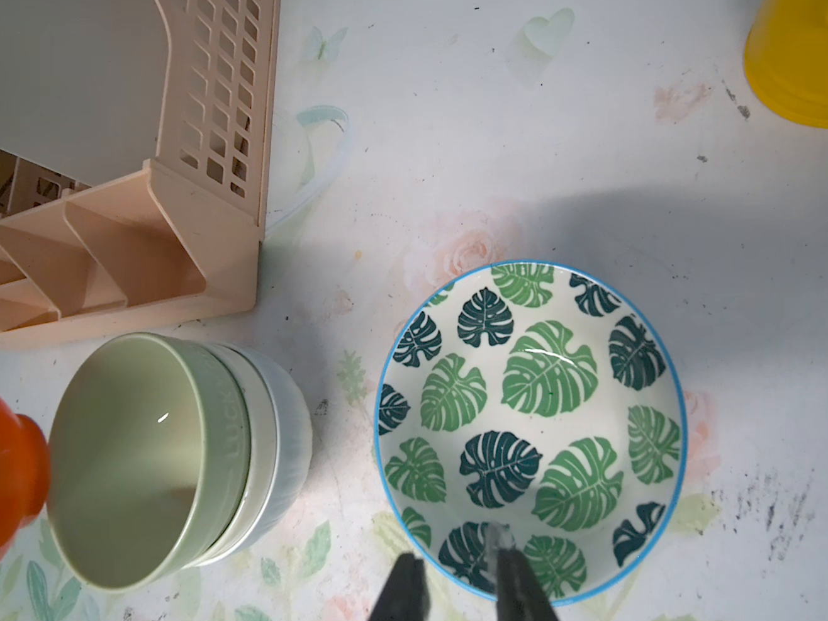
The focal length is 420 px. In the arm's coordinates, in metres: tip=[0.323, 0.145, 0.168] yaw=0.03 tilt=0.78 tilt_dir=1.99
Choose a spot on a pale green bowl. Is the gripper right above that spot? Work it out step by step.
Pale green bowl: pixel (151, 424)
Spot straight below the gripper: (538, 501)
Error right in the picture ≈ -0.226 m
Error up in the picture ≈ 0.034 m
Picture right, in the arm's axes = (cos(yaw), sin(yaw)) = (cos(0.03), sin(0.03)) = (1.000, 0.030)
Picture up, in the arm's axes = (-sin(yaw), cos(yaw)) = (-0.030, 1.000)
Move = error right * picture right + error up * picture up = -0.226 * (1.000, 0.030) + 0.034 * (-0.030, 1.000) = (-0.227, 0.027) m
Target = tip + move = (0.323, 0.145) + (-0.227, 0.027) = (0.096, 0.172) m
Length of the move = sqrt((-0.227)^2 + 0.027^2) = 0.229 m
Lined up (within 0.02 m)? 0.229 >= 0.02, so no
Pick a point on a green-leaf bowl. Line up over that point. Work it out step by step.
Green-leaf bowl: pixel (533, 411)
Spot straight below the gripper: (538, 501)
Error right in the picture ≈ -0.002 m
Error up in the picture ≈ 0.040 m
Picture right, in the arm's axes = (cos(yaw), sin(yaw)) = (cos(0.03), sin(0.03)) = (1.000, 0.030)
Picture up, in the arm's axes = (-sin(yaw), cos(yaw)) = (-0.030, 1.000)
Move = error right * picture right + error up * picture up = -0.002 * (1.000, 0.030) + 0.040 * (-0.030, 1.000) = (-0.003, 0.040) m
Target = tip + move = (0.323, 0.145) + (-0.003, 0.040) = (0.320, 0.185) m
Length of the move = sqrt((-0.003)^2 + 0.040^2) = 0.040 m
Lined up already (within 0.02 m)? 0.040 >= 0.02, so no
